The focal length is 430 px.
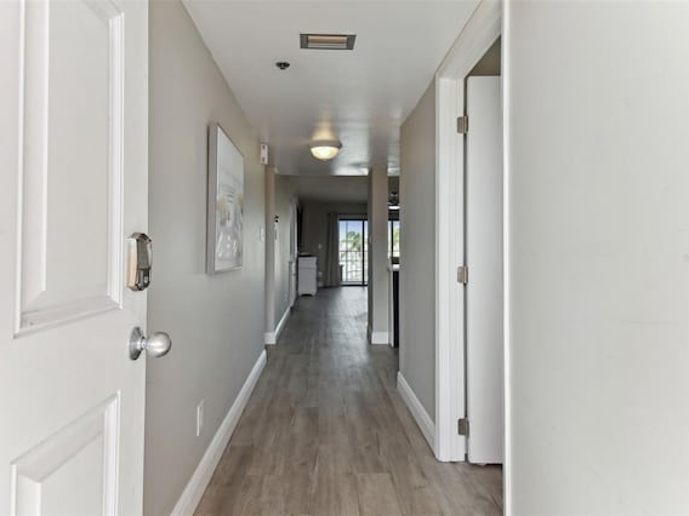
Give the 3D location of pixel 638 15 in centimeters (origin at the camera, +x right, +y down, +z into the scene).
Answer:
(61, -50, 90)

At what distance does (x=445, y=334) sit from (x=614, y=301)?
1.45 meters

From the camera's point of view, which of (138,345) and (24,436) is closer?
(24,436)

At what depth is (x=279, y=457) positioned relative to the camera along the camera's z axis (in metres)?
2.40

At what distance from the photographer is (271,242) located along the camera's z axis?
17.1ft

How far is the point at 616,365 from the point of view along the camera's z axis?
0.97 m

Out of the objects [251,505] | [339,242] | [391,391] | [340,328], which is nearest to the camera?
[251,505]

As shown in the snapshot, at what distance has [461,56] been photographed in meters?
2.10

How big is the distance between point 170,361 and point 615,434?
4.73 ft

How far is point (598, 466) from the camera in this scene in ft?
3.40

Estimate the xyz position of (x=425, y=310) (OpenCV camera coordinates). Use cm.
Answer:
(51, 34, 278)

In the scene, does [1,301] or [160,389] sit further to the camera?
[160,389]

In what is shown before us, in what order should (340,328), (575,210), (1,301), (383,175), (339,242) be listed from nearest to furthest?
1. (1,301)
2. (575,210)
3. (383,175)
4. (340,328)
5. (339,242)

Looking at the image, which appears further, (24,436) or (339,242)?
(339,242)

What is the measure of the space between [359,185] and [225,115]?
6086 mm

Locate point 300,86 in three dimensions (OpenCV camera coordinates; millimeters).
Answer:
(-272, -1048, 2649)

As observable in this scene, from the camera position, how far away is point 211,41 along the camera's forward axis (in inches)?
81.2

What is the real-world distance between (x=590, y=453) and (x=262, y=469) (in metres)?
1.70

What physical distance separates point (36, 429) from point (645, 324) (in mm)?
1075

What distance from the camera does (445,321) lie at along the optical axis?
7.83 ft

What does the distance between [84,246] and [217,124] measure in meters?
1.68

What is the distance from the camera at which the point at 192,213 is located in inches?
75.6

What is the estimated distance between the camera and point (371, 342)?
5412 mm
